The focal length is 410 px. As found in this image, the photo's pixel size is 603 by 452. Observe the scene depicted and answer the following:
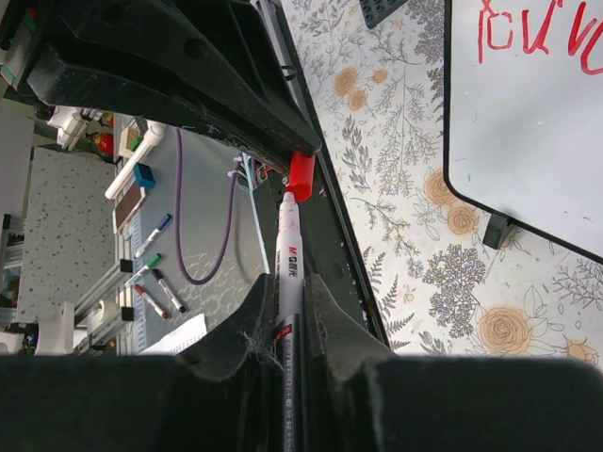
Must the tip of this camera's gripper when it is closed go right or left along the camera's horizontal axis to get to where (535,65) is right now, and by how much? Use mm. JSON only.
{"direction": "right", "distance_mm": 151}

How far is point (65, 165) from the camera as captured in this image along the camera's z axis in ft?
7.711

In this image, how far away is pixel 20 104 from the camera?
2.370 metres

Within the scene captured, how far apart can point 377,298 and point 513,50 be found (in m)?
0.263

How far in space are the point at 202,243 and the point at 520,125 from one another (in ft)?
1.709

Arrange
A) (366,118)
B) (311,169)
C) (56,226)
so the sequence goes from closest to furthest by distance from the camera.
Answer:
(311,169), (366,118), (56,226)

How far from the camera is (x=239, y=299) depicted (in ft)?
1.917

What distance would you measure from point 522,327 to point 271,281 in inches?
11.41

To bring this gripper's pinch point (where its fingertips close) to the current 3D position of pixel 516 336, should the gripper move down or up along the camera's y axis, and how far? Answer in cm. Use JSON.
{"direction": "down", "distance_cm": 7.2}

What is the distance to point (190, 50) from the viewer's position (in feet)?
0.524

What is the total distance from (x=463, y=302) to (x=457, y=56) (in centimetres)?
21.1

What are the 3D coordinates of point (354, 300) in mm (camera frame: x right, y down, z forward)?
(59, 83, 454)

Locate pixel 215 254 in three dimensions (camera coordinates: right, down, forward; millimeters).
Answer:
(-139, 46, 652)

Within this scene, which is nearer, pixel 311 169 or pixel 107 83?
pixel 107 83

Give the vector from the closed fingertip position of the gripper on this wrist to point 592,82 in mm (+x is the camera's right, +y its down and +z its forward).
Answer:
(171, -103, 88)

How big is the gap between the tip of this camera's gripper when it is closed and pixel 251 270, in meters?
0.440

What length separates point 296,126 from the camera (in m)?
0.202

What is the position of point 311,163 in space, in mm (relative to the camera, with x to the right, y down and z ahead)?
(5, -32, 207)

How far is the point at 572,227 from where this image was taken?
294mm

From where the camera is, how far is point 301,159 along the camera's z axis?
206 millimetres

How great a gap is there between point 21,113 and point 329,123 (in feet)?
8.333

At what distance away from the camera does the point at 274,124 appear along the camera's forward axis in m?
0.193

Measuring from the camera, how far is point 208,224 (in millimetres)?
683

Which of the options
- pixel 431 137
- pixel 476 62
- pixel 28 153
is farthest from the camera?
pixel 28 153

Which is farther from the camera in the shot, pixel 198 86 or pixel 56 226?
pixel 56 226

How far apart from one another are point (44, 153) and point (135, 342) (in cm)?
203.8
